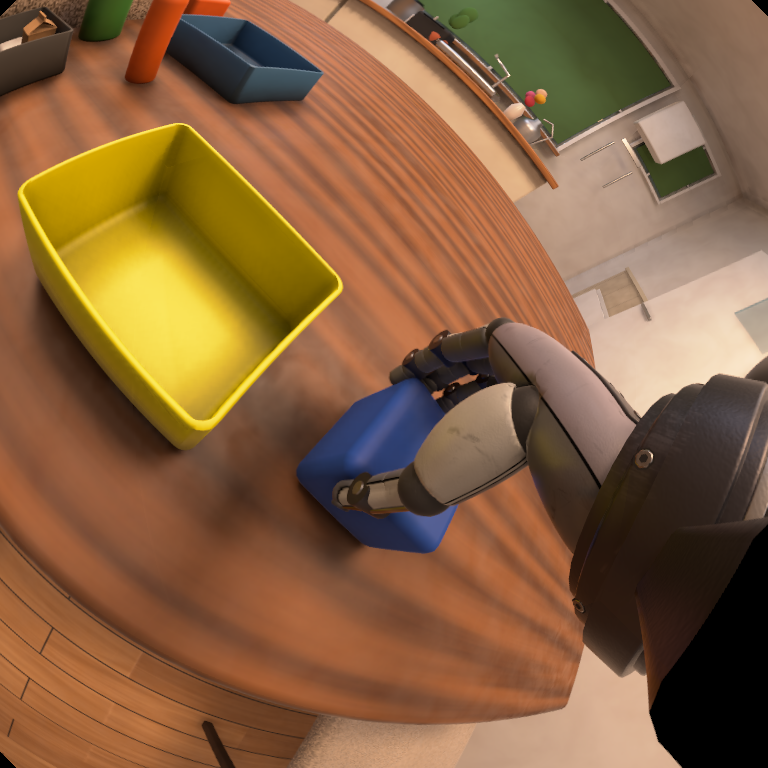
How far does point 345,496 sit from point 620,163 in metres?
3.78

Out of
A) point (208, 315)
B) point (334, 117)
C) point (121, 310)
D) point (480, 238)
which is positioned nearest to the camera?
point (121, 310)

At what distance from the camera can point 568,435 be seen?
60 mm

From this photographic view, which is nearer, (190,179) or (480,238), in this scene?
(190,179)

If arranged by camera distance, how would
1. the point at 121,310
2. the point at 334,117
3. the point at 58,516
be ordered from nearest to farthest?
the point at 58,516
the point at 121,310
the point at 334,117

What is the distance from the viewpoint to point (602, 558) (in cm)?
3.8

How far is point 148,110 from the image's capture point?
5.77 inches

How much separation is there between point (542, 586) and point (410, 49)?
2289mm

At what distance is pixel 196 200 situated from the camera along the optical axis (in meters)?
0.14

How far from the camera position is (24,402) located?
7.9 cm

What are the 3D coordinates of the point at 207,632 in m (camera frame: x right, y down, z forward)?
(-0.085, 0.120, 0.105)

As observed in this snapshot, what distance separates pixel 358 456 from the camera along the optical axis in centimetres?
12.9

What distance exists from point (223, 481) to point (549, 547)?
1.293 feet

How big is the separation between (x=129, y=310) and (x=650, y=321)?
8.266 ft

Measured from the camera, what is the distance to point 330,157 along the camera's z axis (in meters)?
0.28

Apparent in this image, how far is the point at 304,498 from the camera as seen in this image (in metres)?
0.17

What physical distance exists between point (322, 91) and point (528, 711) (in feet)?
3.01

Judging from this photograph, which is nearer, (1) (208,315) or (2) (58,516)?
(2) (58,516)

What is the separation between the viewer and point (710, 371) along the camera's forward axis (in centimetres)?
106.6

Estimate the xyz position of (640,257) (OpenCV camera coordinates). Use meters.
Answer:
(2.618, -1.291, 2.353)

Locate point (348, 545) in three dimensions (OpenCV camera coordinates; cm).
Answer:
(-2.1, 9.6, 17.3)

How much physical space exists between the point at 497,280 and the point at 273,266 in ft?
1.32

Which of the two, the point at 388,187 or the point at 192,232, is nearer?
the point at 192,232
